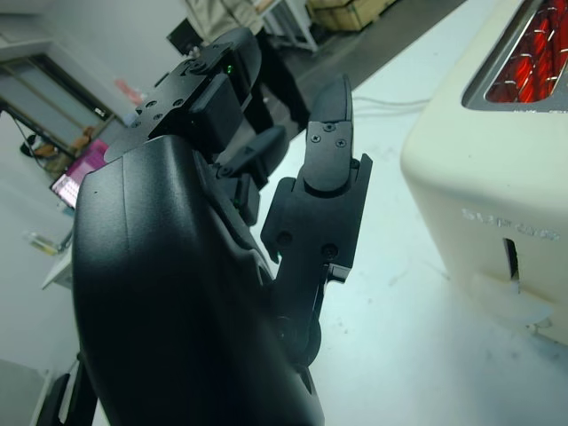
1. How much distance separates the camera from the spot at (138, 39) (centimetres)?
Approximately 286.8 centimetres.
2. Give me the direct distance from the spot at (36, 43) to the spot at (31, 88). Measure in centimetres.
Approximately 52.1 centimetres.
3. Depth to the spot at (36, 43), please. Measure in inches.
Approximately 105.3 inches.
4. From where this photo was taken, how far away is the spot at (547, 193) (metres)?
Approximately 0.090 metres.
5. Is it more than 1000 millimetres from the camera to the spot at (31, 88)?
Yes.
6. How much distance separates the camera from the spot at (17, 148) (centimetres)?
Approximately 191.8 centimetres.
